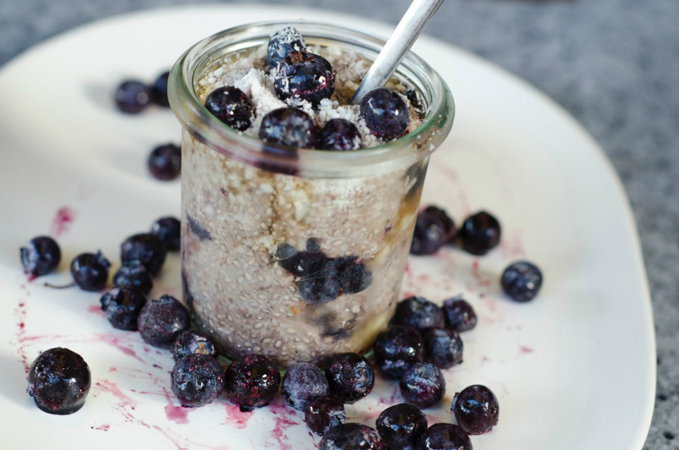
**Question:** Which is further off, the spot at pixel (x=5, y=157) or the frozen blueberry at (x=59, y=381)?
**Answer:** The spot at pixel (x=5, y=157)

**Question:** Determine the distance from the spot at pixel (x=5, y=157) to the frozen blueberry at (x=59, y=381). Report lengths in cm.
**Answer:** 9 cm

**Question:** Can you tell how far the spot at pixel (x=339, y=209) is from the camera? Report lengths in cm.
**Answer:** 24 cm

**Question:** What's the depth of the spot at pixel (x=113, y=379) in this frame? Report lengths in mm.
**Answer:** 252 mm

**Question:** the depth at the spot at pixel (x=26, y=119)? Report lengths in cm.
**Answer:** 32 cm

